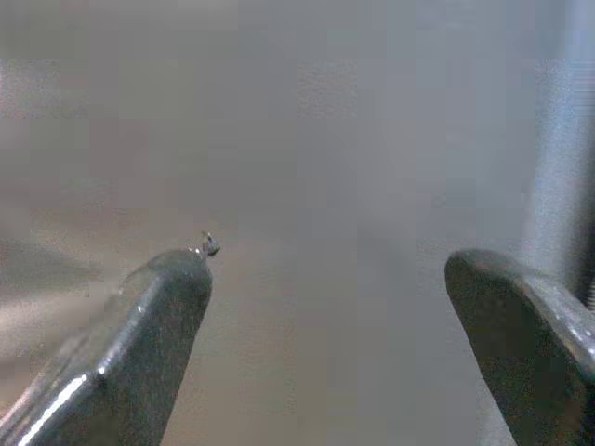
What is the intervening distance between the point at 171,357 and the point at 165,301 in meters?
0.012

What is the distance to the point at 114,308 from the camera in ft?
0.216

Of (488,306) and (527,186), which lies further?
(527,186)

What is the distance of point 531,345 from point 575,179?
0.117 meters

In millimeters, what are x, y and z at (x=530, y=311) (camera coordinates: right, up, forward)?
(41, -15, 67)

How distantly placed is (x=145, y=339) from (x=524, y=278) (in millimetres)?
70

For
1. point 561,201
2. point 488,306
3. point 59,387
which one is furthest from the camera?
point 561,201

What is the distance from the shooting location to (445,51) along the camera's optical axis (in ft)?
0.532

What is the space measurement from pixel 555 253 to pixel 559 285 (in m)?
0.102

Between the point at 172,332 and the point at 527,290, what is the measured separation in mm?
68

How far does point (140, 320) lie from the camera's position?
0.064 m

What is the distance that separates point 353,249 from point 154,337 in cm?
12.6

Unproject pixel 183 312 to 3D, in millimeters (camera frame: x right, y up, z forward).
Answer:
(-25, -19, 80)

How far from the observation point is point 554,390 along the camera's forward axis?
6.2 centimetres

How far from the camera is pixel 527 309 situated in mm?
68

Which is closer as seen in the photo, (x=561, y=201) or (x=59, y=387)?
(x=59, y=387)

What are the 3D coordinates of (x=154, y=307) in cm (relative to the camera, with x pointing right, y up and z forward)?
(-2.6, -1.5, 6.8)

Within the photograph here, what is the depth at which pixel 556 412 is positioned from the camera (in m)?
0.062

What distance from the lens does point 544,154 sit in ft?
0.509

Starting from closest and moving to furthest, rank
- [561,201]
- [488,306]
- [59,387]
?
[59,387]
[488,306]
[561,201]

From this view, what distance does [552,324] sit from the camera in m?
0.063

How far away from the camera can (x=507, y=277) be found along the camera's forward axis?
0.245 ft

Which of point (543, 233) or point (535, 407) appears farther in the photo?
point (543, 233)
